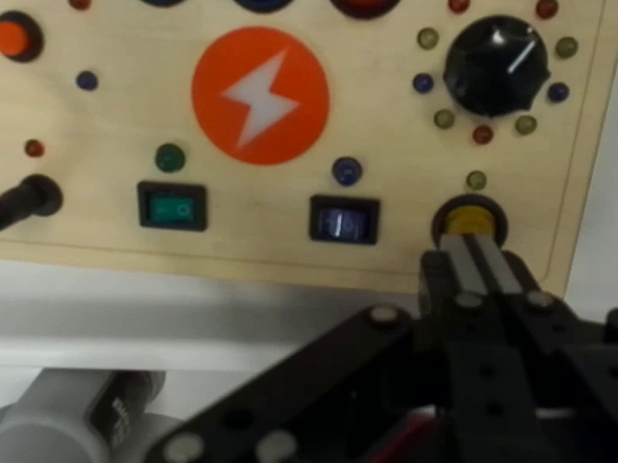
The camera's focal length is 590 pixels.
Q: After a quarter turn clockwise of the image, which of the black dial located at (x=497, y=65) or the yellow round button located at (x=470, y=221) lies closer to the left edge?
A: the yellow round button
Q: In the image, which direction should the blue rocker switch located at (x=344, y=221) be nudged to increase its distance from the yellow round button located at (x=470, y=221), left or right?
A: left
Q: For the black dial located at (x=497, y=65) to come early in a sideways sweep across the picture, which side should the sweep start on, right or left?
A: right
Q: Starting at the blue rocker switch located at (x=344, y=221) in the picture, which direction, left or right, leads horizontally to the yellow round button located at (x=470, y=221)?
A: right
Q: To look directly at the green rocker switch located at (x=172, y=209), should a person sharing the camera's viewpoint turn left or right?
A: left
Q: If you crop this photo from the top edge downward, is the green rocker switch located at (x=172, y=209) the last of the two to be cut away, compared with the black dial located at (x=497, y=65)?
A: yes
